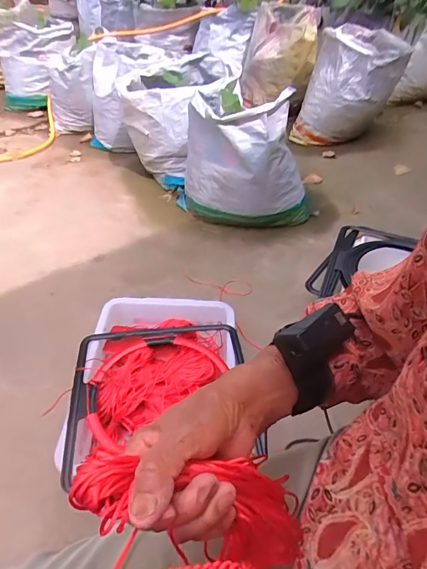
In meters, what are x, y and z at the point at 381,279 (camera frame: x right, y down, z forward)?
(0.160, -0.005, 0.390)

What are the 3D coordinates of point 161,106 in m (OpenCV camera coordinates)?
(-0.179, -0.609, 1.391)

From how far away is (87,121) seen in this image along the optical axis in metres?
2.009

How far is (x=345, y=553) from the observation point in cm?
31.1

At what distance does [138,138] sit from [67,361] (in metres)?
0.916

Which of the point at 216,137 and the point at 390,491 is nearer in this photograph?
the point at 390,491

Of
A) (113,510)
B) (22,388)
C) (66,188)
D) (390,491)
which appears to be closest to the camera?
(113,510)

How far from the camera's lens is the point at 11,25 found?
2180mm

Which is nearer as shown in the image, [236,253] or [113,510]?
[113,510]

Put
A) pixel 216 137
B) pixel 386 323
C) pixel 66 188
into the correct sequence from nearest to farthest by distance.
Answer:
pixel 386 323 < pixel 216 137 < pixel 66 188

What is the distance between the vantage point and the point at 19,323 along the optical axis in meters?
1.055

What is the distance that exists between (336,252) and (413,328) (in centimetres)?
70.9

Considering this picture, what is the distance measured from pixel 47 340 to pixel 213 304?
427 mm

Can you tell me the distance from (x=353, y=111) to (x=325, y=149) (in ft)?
0.625

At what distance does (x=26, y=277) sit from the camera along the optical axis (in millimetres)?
1208

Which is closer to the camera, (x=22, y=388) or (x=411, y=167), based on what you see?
(x=22, y=388)

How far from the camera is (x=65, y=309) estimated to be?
1.117 meters

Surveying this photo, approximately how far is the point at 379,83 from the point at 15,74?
188.8cm

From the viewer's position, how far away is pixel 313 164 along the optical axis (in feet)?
6.002

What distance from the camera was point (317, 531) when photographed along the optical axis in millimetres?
336

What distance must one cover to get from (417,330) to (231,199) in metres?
1.018

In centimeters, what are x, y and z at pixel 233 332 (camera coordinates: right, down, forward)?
(4.5, 10.6, 90.0)

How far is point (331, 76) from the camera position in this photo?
1.764 m
